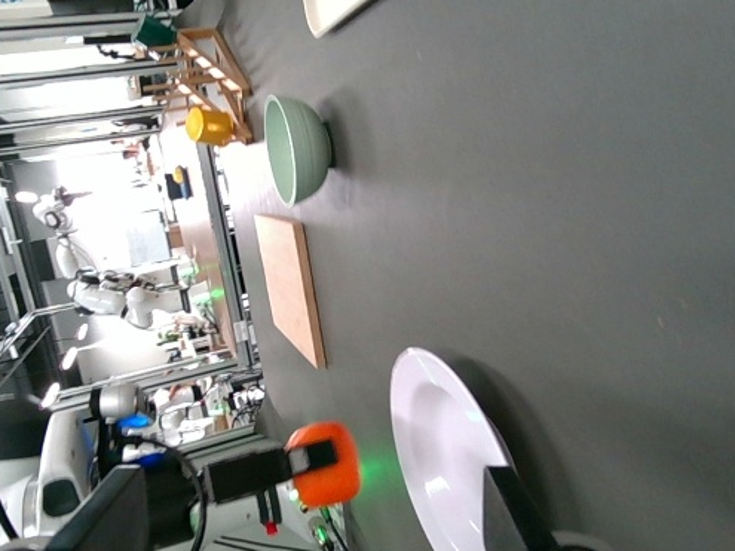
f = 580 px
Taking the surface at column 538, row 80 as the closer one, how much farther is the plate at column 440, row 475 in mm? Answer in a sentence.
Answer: Taking the surface at column 538, row 80 as the reference, the plate at column 440, row 475 is farther away by 212 mm.
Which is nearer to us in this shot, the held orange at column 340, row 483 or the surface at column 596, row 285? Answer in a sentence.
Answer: Depth-wise, of the held orange at column 340, row 483 and the surface at column 596, row 285, the nearer is the surface at column 596, row 285.
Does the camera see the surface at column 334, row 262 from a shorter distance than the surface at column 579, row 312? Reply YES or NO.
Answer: NO
